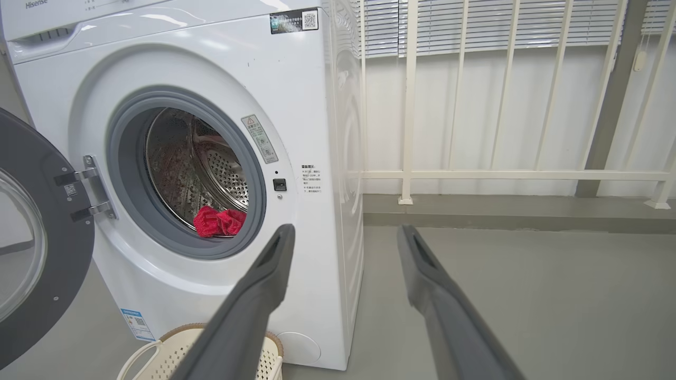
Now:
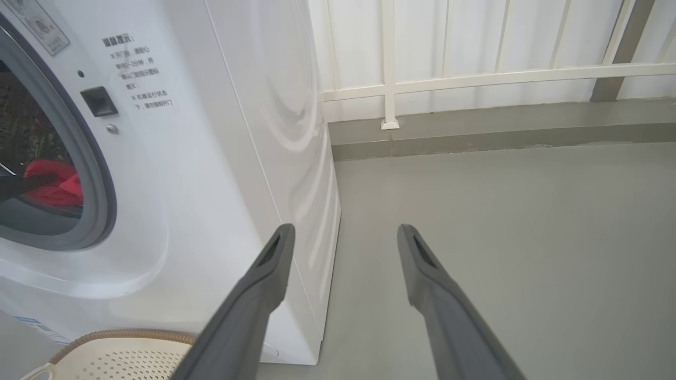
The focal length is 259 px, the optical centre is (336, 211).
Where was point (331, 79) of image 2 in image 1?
[362, 163]
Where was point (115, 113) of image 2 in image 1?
[285, 190]
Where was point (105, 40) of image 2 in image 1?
[303, 165]
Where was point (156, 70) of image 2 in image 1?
[319, 179]
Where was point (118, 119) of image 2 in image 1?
[285, 193]
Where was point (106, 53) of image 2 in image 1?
[301, 170]
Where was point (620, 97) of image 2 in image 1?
[599, 194]
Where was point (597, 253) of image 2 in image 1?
[567, 315]
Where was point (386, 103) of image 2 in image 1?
[403, 184]
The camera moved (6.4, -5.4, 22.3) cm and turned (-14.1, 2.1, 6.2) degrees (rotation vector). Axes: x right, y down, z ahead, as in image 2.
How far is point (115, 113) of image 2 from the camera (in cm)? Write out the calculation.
Match in image 1: (285, 190)
Lens distortion: small
Without the rotation = (285, 190) rotated by (14.1, -2.1, -6.2) degrees = (267, 129)
Parallax in x = 267 - 115 = 152 px
Pixels from centre = 267 - 336 = -69 px
Depth = (focal length * move right - pixels from centre * move ahead) / parallax = (259 * 6.4 - (-69) * 22.3) / 152 = (1657.6 - (-1538.7)) / 152 = 3196.3 / 152 = 21.0 cm
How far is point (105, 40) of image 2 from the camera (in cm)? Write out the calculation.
Match in image 1: (303, 165)
Lens distortion: too large to triangulate
Estimated depth: about 15.5 cm
